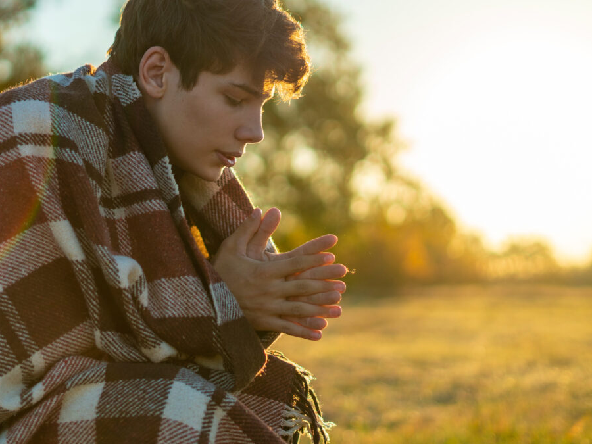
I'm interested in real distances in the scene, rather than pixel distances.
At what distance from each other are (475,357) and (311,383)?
2916mm

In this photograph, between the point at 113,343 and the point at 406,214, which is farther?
the point at 406,214

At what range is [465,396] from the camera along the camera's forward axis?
561 centimetres

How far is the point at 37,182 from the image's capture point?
1.94 metres

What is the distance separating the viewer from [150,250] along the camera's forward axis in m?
2.10

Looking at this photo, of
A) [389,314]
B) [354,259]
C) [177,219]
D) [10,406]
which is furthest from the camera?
[354,259]

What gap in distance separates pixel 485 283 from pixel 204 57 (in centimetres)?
3284

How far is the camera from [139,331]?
6.39 ft

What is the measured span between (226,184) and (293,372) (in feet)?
2.56

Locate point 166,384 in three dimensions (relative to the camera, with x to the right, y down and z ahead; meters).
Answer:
(-0.39, 0.48, 1.90)

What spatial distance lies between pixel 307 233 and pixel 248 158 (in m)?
3.31

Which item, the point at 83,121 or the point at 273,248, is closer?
the point at 83,121

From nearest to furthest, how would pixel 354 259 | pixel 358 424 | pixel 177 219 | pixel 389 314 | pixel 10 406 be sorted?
pixel 10 406 → pixel 177 219 → pixel 358 424 → pixel 389 314 → pixel 354 259

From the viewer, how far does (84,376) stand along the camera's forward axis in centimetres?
189

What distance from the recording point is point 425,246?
33.8 m

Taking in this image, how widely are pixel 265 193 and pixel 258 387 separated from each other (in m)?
18.8

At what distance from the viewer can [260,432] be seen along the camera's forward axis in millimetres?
1959

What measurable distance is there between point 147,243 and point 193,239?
16 centimetres

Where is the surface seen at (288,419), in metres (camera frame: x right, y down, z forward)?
(-0.03, 0.72, 2.29)

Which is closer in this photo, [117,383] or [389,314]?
[117,383]

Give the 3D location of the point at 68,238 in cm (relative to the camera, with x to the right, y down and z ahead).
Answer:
(-69, 5, 192)

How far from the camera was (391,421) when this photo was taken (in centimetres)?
472

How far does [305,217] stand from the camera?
21.4m
